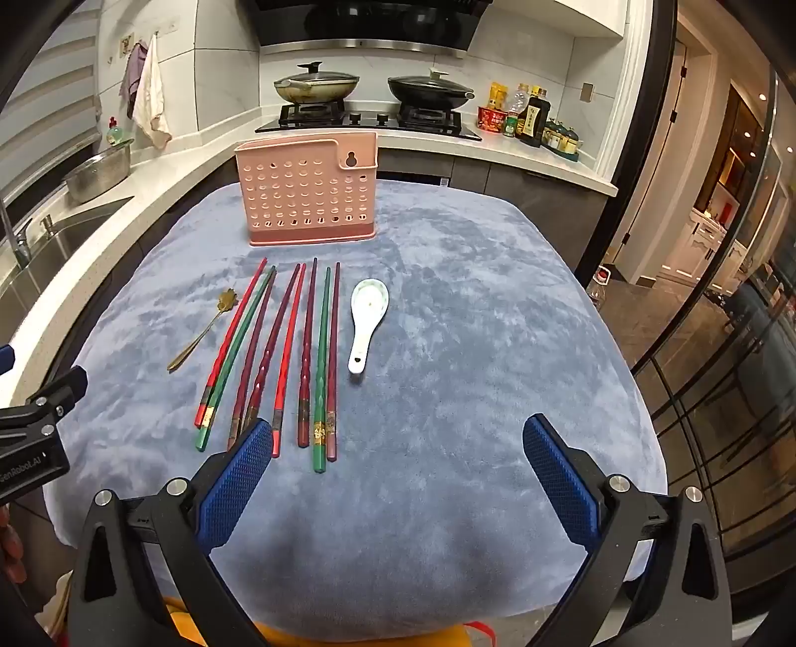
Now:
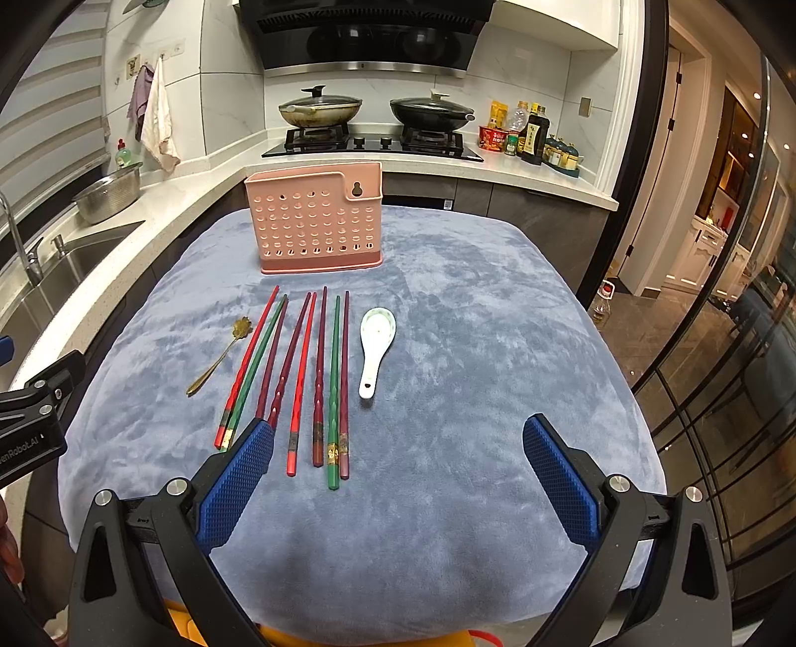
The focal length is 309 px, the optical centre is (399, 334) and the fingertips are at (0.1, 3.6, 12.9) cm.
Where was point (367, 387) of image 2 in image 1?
[357, 362]
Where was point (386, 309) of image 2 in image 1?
[379, 281]
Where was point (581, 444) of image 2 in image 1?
[583, 430]
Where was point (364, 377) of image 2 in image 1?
[354, 351]
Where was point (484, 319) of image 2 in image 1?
[481, 294]
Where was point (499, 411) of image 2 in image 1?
[497, 390]
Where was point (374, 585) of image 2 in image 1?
[364, 577]
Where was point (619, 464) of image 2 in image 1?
[620, 450]
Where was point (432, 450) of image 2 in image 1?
[425, 430]
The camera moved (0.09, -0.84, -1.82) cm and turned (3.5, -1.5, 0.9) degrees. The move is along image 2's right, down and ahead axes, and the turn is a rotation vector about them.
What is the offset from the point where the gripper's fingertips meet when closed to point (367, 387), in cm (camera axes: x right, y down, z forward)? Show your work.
Match in image 1: (357, 362)
Lens distortion: small
Corrected for the turn = (357, 362) rotated by (-3.5, 1.5, -0.9) degrees = (366, 382)
Parallax in y = 382 − 387 = -5 px, too small to triangulate
Depth by eye ≈ 26.9 cm
Right of the camera = (x − centre x) × depth ÷ focal length = (367 − 399) × 26.9 ÷ 309 = -2.8 cm
Down from the camera = (y − centre y) × depth ÷ focal length = (387 − 334) × 26.9 ÷ 309 = 4.6 cm
Offset = (right, down, depth) − fingertips = (-2.8, 4.6, 26.9) − (0.1, 3.6, 12.9) = (-2.9, 1.0, 14.0) cm
If I closed now, would that point be between the fingertips? no
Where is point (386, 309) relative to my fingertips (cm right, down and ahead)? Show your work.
Match in image 1: (379, 281)
Lens distortion: small
Corrected for the turn = (379, 281) rotated by (-3.5, 1.5, -0.9) degrees = (387, 301)
Parallax in y = 301 − 309 = -8 px, too small to triangulate
Depth by eye ≈ 34.3 cm
Right of the camera = (x − centre x) × depth ÷ focal length = (386 − 399) × 34.3 ÷ 309 = -1.4 cm
Down from the camera = (y − centre y) × depth ÷ focal length = (309 − 334) × 34.3 ÷ 309 = -2.8 cm
Offset = (right, down, depth) − fingertips = (-1.4, -2.8, 34.3) − (0.1, 3.6, 12.9) = (-1.5, -6.4, 21.4) cm
If I closed now, would that point be between the fingertips? no
